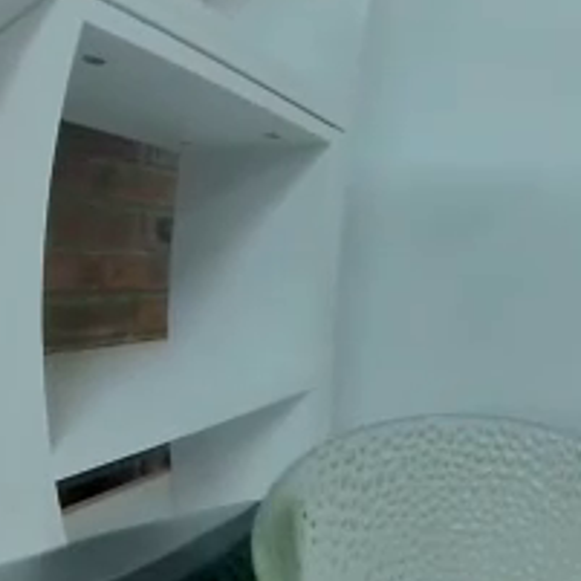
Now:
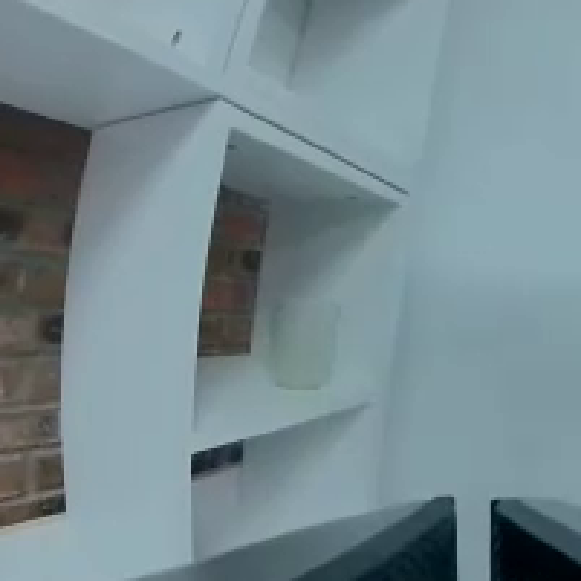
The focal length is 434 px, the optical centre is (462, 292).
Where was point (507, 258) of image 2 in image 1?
[465, 207]
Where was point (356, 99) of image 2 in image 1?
[279, 25]
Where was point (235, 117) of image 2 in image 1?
[91, 8]
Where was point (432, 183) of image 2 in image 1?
[374, 126]
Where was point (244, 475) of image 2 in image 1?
[176, 483]
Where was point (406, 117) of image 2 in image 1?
[337, 38]
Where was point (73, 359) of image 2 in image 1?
out of view
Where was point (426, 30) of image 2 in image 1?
out of view
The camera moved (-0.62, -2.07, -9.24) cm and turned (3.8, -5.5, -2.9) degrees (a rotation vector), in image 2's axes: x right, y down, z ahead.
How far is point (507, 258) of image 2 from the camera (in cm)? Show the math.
Same point in image 1: (465, 207)
Lens distortion: small
Without the rotation = (465, 207) rotated by (-3.8, 5.5, 2.9) degrees = (510, 237)
Disparity in y = 237 - 258 = -21 px
Pixels from centre = 237 - 292 = -55 px
Depth = (focal length * move down - pixels from centre * move ahead) / disparity = (434 * (-2.07) - (-55) * (-9.24)) / (-21) = (-898.38 - 508.2) / (-21) = -1406.58 / (-21) = 67.0 cm
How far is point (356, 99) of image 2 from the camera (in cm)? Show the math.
Same point in image 1: (279, 25)
Lens distortion: too large to triangulate
Depth by eye: about 56.1 cm
